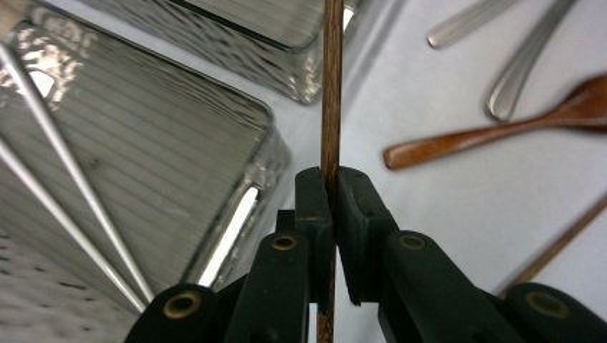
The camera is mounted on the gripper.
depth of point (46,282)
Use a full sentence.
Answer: Relative to the camera, point (46,282) sits at a depth of 19.8 centimetres.
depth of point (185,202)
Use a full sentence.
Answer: Relative to the camera, point (185,202) sits at a depth of 21.8 centimetres.
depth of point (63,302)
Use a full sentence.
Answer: Relative to the camera, point (63,302) sits at a depth of 18.8 centimetres.
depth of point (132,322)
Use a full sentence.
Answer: Relative to the camera, point (132,322) sits at a depth of 20.2 centimetres.
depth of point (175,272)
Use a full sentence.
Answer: Relative to the camera, point (175,272) sits at a depth of 21.1 centimetres.
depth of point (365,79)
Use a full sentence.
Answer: Relative to the camera, point (365,79) sits at a depth of 22.1 centimetres.
